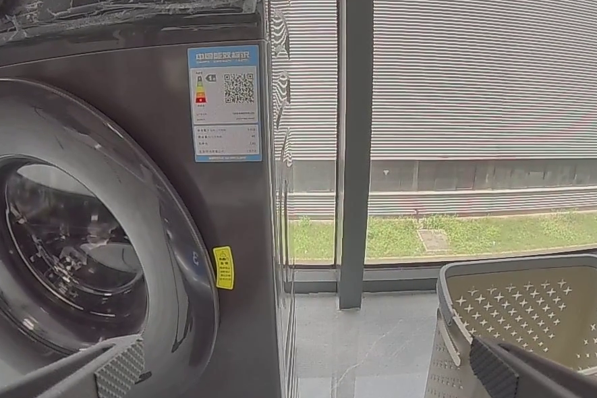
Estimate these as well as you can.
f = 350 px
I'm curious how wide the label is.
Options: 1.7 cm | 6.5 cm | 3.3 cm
6.5 cm

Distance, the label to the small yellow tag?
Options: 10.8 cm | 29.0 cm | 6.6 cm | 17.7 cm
17.7 cm

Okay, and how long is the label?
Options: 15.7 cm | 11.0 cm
11.0 cm

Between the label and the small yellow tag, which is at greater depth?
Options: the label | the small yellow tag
the small yellow tag

